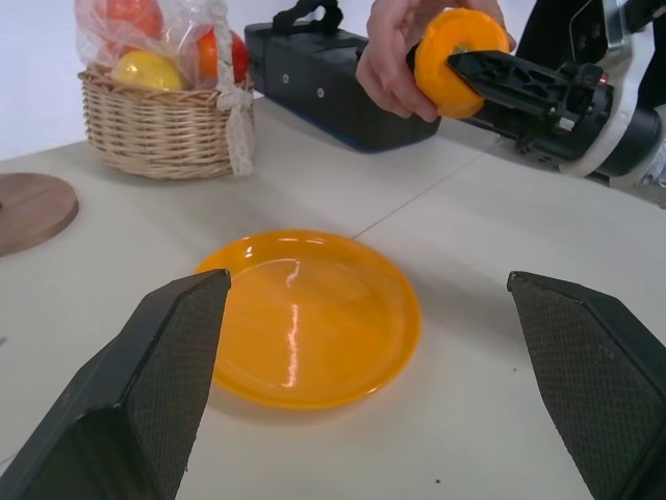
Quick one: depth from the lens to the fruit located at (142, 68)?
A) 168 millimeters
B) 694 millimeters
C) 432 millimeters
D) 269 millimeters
C
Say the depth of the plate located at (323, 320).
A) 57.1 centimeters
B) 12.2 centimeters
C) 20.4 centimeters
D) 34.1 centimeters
D
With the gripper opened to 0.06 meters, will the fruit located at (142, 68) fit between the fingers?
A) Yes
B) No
A
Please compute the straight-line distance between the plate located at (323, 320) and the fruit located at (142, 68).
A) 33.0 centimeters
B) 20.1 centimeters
A
